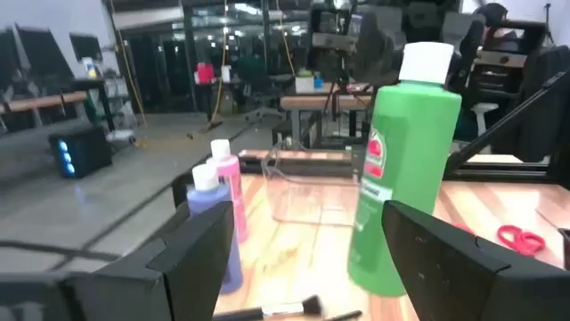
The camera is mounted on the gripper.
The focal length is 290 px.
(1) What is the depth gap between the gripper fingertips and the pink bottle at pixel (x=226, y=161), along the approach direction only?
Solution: Something like 30.7 centimetres.
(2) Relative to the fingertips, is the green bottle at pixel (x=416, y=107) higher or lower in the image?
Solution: The green bottle at pixel (x=416, y=107) is higher in the image.
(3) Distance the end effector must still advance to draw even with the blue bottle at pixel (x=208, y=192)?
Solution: Approximately 19.8 centimetres.
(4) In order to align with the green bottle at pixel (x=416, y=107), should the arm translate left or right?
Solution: Right, judging by the image.
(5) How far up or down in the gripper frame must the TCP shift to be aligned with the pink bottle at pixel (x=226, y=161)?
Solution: Go 8.9 centimetres down.
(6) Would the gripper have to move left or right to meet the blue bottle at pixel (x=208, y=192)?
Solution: Pretty sure it's left.
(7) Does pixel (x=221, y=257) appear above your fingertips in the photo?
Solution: Nope.
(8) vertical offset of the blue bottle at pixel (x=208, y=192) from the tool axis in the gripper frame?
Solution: Move the gripper 8.6 centimetres down.
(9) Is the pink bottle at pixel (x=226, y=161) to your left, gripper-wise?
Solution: Yep.
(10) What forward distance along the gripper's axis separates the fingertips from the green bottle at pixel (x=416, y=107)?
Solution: 7.5 centimetres.
